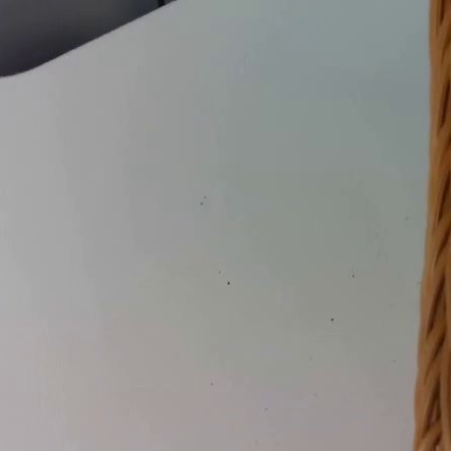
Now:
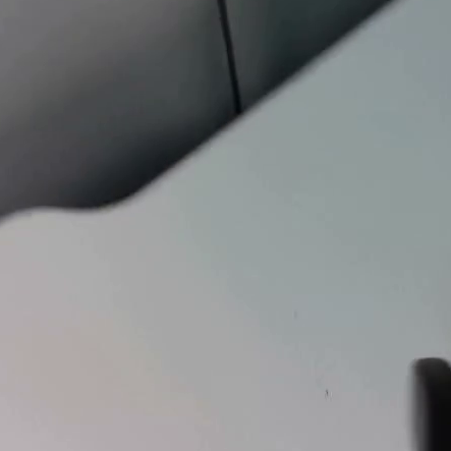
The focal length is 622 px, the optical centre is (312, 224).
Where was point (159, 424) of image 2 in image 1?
[38, 325]
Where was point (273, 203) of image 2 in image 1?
[182, 102]
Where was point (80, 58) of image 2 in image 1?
out of view
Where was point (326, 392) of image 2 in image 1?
[225, 301]
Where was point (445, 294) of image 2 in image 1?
[356, 210]
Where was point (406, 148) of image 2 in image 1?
[327, 60]
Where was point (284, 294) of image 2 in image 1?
[188, 198]
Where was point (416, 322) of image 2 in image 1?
[325, 236]
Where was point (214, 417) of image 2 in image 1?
[101, 321]
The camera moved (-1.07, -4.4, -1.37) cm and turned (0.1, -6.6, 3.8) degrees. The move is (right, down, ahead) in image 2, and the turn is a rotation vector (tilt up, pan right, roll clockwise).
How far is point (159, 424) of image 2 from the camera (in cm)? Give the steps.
In image 1: (38, 325)
Lens distortion: small
Corrected for the turn = (38, 325) rotated by (-0.1, 6.6, -3.8) degrees = (127, 337)
Disparity in y = 337 − 424 = -87 px
Pixels from centre = 337 − 224 = 113 px
Depth = (focal length × move down − pixels from centre × move ahead) ÷ disparity = (622 × (-4.4) − 113 × (-1.37)) ÷ (-87) = (-2736.8 − (-154.81)) ÷ (-87) = -2581.99 ÷ (-87) = 29.7 cm
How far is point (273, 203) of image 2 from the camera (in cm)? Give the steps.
In image 1: (182, 102)
Lens distortion: small
Corrected for the turn = (182, 102) rotated by (-0.1, 6.6, -3.8) degrees = (248, 112)
Disparity in y = 112 − 203 = -91 px
Pixels from centre = 112 − 224 = -112 px
Depth = (focal length × move down − pixels from centre × move ahead) ÷ disparity = (622 × (-4.4) − (-112) × (-1.37)) ÷ (-91) = (-2736.8 − 153.44) ÷ (-91) = -2890.24 ÷ (-91) = 31.8 cm
